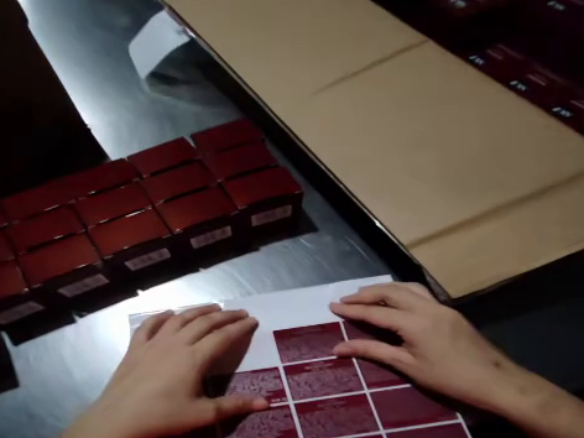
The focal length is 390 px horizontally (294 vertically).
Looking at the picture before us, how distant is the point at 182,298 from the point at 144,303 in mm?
36

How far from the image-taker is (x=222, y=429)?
0.845 feet

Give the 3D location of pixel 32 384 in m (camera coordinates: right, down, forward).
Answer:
(-0.220, 0.182, 0.272)

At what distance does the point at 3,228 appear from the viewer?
0.319 m

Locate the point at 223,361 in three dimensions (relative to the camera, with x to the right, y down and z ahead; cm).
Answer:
(-5.3, 14.7, 28.0)

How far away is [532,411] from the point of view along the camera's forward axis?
0.236m

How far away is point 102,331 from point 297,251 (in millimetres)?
209

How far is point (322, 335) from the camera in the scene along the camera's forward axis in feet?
1.050

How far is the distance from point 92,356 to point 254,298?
160 millimetres

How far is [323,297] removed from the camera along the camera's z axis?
1.138 feet

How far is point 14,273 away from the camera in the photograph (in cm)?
28.5

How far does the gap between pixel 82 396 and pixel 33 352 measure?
0.246ft

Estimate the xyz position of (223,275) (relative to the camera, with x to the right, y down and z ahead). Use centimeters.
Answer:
(-6.5, 7.0, 36.3)

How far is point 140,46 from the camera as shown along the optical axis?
555mm

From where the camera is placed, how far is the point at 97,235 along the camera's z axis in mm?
317

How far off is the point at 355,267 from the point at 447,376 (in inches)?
6.06

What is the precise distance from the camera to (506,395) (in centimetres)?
24.3

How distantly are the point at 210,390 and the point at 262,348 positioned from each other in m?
0.063
